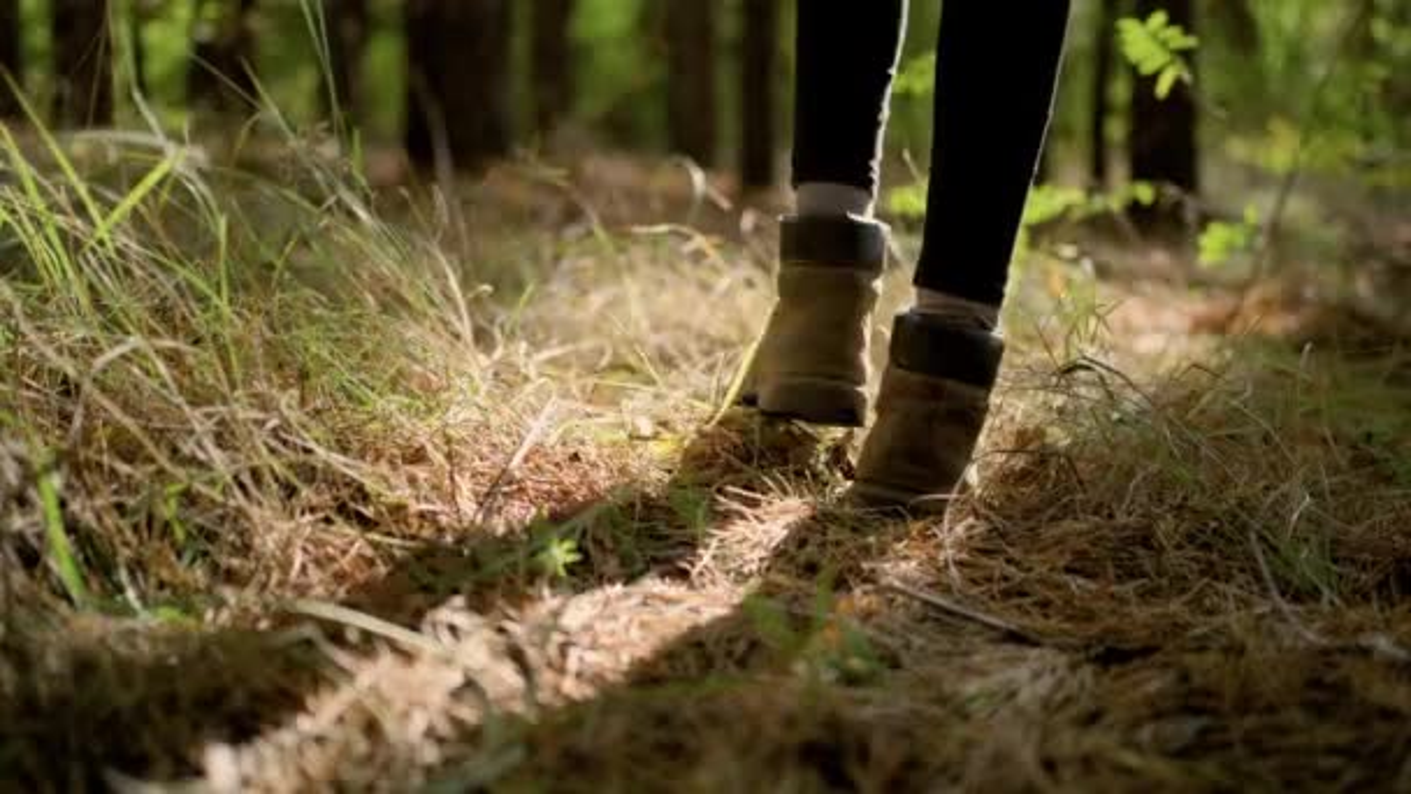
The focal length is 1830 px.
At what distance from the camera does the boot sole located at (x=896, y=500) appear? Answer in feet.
5.1
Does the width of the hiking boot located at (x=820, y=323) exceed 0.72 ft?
No
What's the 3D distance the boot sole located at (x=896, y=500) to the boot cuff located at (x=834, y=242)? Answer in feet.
0.8
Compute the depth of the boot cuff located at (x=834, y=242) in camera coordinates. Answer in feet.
5.3
